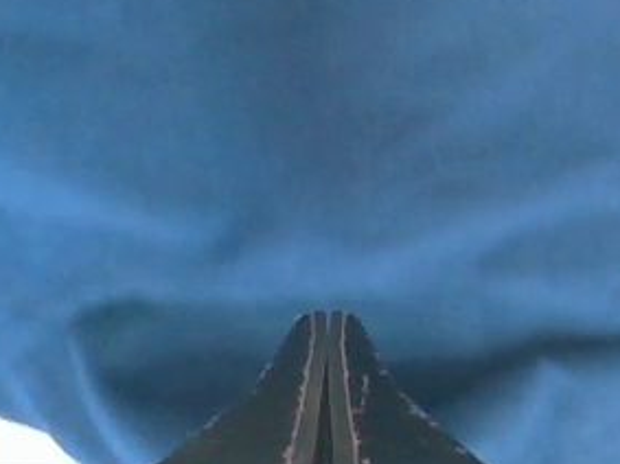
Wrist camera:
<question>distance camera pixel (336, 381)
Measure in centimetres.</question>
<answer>10.8 centimetres from the camera.</answer>
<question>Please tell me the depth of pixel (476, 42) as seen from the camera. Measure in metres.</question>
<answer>Estimated at 0.141 metres.</answer>
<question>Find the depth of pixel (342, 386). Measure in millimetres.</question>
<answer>Depth: 106 millimetres.</answer>
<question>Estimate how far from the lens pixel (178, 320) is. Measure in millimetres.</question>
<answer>It's 198 millimetres away.</answer>
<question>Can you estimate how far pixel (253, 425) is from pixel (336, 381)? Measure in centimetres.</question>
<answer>~1.7 centimetres</answer>
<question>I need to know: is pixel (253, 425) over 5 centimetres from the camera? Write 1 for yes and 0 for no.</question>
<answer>1</answer>
